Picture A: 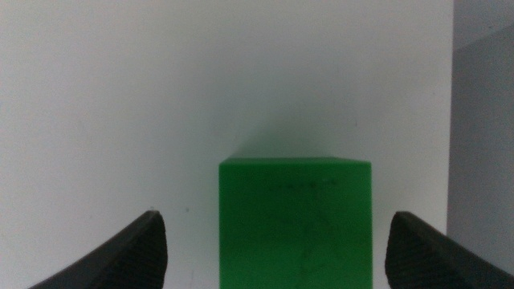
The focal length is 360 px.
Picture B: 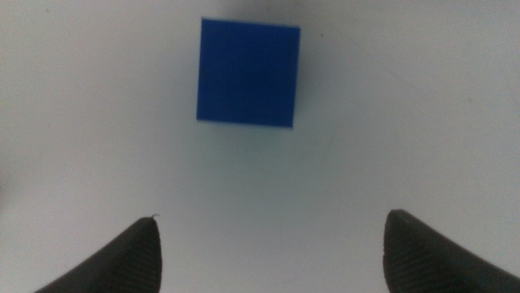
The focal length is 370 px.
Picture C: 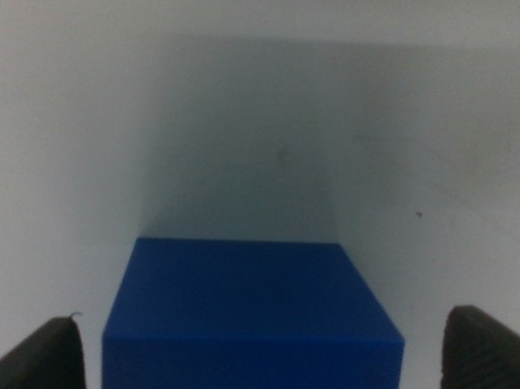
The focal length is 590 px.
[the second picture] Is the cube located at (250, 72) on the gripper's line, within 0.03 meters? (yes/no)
no
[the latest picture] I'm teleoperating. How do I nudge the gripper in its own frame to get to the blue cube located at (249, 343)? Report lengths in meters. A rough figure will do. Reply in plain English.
The fingertips need to go 0.00 meters left, 0.01 meters up and 0.01 meters back.
